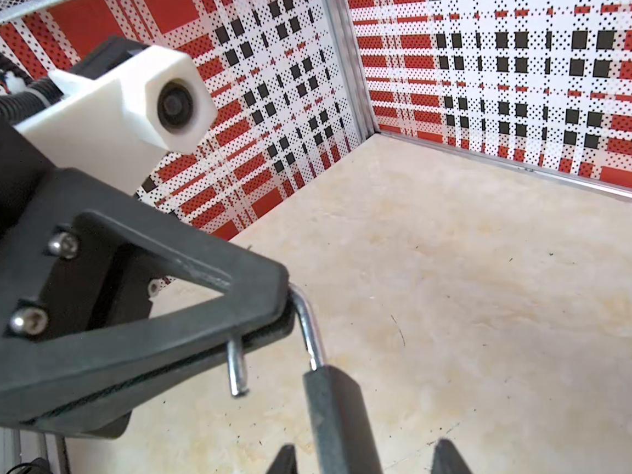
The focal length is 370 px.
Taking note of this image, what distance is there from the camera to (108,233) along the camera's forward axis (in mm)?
122

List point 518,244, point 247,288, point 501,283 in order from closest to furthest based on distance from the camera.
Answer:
point 247,288, point 501,283, point 518,244

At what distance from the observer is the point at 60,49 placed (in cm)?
55.3

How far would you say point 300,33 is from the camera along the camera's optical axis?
0.732 metres

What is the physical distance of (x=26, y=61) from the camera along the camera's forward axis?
1.775 ft

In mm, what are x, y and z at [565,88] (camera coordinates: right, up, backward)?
(360, 199, -498)

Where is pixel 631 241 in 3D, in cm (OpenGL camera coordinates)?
(38.0, -0.5, -40.0)

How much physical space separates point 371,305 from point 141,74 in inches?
14.86

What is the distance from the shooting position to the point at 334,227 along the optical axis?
0.624 m

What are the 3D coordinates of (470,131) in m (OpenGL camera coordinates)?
(0.295, 0.185, -0.674)

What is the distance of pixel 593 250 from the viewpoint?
1.343 feet

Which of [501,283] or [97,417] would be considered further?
[501,283]

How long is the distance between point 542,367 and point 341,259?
0.992ft

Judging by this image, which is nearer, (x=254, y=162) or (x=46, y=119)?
(x=46, y=119)

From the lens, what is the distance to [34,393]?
9.5 centimetres

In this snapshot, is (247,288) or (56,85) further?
(56,85)

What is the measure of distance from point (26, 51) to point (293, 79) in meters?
0.399

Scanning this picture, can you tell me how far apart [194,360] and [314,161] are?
757 millimetres

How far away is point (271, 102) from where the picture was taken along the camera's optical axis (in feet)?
2.434

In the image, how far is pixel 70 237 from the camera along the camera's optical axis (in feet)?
0.372

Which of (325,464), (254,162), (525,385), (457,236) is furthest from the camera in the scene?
(254,162)

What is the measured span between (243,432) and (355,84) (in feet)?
2.213

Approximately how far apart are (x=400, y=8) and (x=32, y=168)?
2.203 feet
